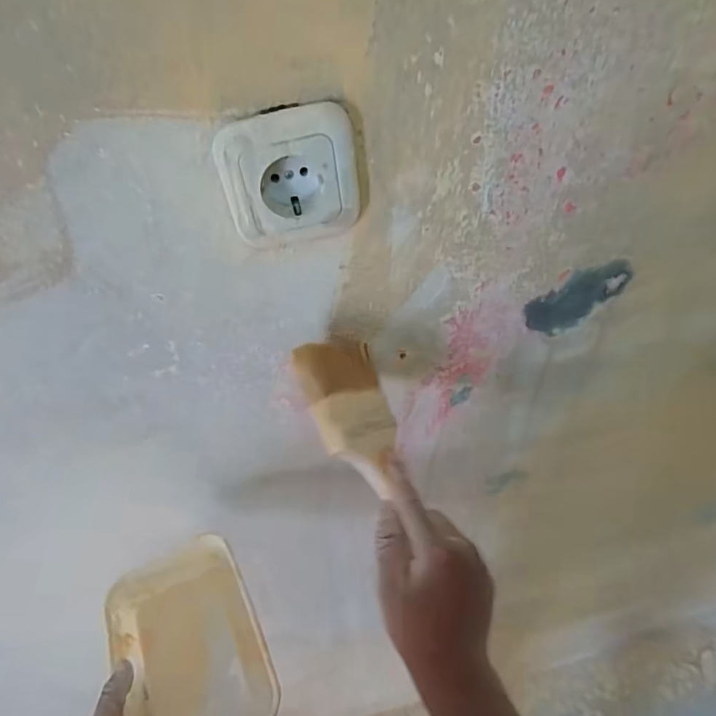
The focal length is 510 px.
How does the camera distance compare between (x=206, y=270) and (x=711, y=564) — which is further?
(x=711, y=564)

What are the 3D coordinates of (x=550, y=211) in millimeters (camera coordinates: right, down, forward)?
(140, -107, 385)

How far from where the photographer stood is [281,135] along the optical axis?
29.2 centimetres

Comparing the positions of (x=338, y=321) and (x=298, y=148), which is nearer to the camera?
(x=298, y=148)

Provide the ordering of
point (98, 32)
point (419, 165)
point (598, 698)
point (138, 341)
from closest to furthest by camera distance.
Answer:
point (98, 32)
point (419, 165)
point (138, 341)
point (598, 698)

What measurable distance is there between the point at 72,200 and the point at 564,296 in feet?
1.233

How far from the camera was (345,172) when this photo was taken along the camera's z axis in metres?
0.314

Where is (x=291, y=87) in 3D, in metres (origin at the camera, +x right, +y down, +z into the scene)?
(-0.038, -0.150, 0.289)

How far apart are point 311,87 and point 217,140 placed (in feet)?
0.200

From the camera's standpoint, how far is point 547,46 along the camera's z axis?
0.308 m

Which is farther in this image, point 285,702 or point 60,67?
point 285,702

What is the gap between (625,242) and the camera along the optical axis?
1.375 ft

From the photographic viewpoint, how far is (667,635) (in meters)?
1.304

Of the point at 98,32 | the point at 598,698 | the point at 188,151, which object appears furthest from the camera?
the point at 598,698

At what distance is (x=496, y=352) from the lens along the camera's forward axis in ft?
1.545

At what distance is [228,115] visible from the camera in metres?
0.290

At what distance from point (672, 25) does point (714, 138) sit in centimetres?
9.8

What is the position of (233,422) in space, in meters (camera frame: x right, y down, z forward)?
(-0.113, 0.059, 0.451)

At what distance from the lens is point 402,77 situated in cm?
29.9

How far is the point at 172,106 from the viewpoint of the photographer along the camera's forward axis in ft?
0.913

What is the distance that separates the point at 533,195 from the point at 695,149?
119 millimetres

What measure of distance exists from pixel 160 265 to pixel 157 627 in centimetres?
32.8

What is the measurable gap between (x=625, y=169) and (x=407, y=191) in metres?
0.160
